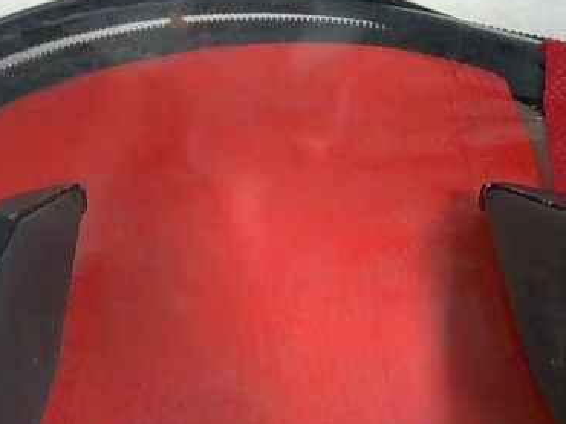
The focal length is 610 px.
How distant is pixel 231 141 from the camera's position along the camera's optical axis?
0.122 metres

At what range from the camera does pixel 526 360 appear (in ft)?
0.312

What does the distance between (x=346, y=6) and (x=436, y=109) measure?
0.033 metres

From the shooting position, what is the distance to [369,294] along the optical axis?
0.334ft

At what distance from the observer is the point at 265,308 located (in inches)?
4.00

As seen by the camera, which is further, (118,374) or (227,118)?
(227,118)

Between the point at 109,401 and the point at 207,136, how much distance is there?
0.177 feet

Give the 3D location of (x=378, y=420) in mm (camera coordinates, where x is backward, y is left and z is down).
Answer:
(-94, -14, 31)

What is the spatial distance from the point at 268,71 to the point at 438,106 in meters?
0.036

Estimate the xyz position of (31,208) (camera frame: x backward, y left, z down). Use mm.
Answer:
(-79, 34, 0)

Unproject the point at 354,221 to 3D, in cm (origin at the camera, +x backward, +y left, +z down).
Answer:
(-10.9, -1.2, 0.2)

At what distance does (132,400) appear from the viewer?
95mm

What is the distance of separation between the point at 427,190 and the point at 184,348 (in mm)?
51

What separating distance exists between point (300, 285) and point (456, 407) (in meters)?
0.029

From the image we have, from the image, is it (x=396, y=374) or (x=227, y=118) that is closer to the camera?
(x=396, y=374)

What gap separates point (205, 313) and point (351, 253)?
26 millimetres

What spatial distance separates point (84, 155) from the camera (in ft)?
0.399

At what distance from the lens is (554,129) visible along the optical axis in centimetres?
11.2

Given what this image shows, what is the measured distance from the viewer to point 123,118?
128 mm

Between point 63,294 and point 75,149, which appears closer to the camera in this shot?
point 63,294

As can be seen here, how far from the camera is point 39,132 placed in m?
0.127
